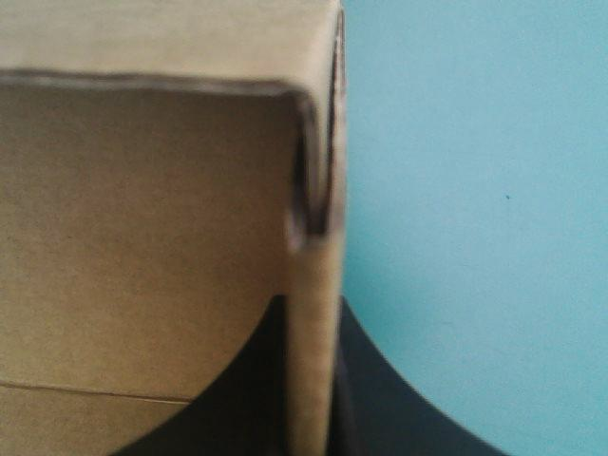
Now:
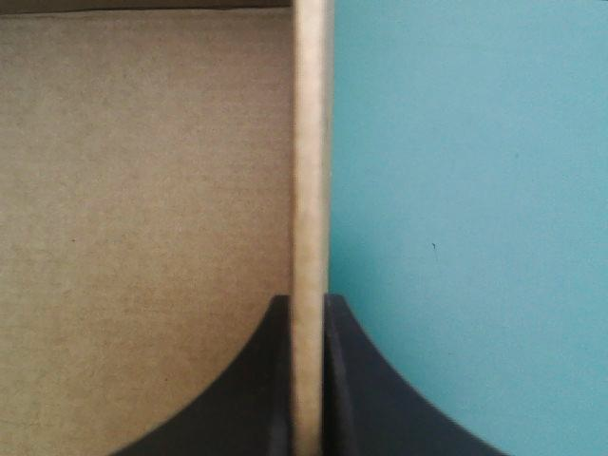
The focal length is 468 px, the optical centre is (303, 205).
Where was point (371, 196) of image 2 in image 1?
[420, 102]
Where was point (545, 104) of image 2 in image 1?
out of view
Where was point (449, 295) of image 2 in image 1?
[506, 270]
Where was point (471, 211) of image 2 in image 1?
[565, 152]
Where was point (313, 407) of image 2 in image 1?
moved
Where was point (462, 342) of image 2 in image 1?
[509, 337]
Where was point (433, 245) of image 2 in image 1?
[497, 193]
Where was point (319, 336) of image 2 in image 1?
moved
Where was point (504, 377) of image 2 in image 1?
[556, 392]
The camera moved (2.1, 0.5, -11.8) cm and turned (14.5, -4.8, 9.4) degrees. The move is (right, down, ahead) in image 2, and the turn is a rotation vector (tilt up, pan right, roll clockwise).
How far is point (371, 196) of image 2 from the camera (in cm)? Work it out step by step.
Match in image 1: (420, 102)
Lens distortion: small
Without the rotation = (420, 102) rotated by (-14.5, 4.8, -9.4) degrees = (450, 200)
Parallax in x = 450 - 371 = 79 px
Pixels from centre = 450 - 303 = 147 px
Depth = (focal length * move right - pixels from centre * move ahead) / parallax = (468 * 2.1 - 147 * (-11.8)) / 79 = (982.8 - (-1734.6)) / 79 = 2717.4 / 79 = 34.4 cm
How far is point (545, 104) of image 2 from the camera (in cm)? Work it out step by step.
Match in image 1: out of view, so can't triangulate
Estimated depth: about 34.3 cm
